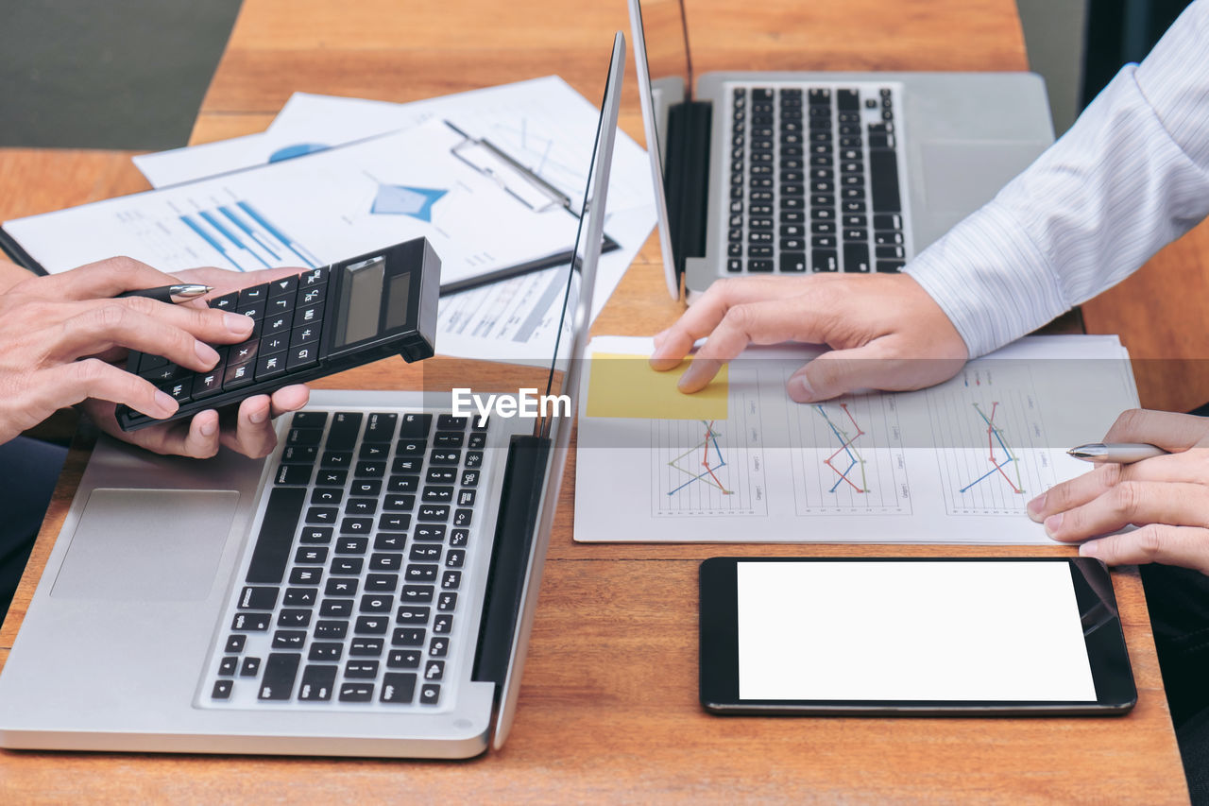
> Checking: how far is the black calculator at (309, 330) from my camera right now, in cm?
about 73.5 cm
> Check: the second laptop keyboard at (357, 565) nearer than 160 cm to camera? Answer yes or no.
yes
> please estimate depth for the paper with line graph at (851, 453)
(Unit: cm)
about 78.3 cm
